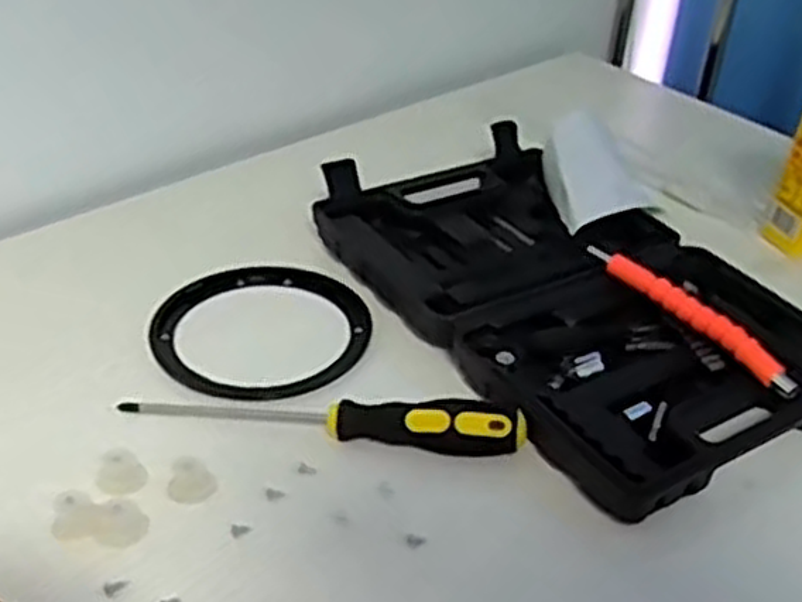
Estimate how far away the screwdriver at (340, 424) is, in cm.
53.7
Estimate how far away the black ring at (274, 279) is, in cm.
61.0
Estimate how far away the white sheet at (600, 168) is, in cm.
72.3
